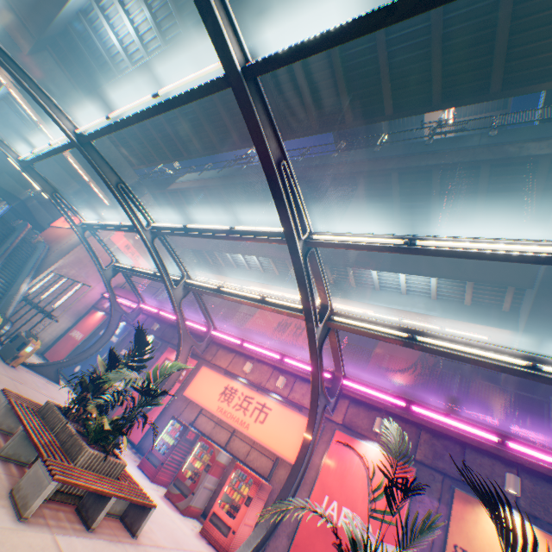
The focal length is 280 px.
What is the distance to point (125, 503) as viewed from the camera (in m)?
6.16

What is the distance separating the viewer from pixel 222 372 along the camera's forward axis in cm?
1350

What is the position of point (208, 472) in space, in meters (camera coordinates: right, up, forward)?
(-2.32, -6.71, 9.44)

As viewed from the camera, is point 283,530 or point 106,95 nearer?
point 283,530

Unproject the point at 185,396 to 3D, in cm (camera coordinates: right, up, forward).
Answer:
(-427, -564, 1294)

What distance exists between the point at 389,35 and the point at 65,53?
2124 cm

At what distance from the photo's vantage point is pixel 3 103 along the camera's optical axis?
27281 millimetres

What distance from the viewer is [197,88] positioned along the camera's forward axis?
5.12 metres

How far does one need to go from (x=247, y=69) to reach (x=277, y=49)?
8137 millimetres

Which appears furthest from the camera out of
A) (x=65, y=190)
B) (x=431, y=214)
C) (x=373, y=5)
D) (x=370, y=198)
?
(x=65, y=190)

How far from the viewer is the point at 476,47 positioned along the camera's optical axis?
906cm

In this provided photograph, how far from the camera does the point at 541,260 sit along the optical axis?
431cm

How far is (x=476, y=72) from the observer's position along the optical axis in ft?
31.2

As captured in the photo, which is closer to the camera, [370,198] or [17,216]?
[370,198]

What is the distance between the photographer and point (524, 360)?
5.90 m

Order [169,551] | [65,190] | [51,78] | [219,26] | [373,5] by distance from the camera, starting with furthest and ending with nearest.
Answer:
1. [65,190]
2. [51,78]
3. [373,5]
4. [169,551]
5. [219,26]

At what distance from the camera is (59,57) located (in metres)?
18.9

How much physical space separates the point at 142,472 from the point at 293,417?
5.92 meters

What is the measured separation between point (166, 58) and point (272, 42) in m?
6.01

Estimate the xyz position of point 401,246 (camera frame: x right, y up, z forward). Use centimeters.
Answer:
(248, 59, 546)

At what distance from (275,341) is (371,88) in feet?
39.0

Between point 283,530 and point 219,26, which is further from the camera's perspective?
point 283,530

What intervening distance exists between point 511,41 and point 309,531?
1624cm
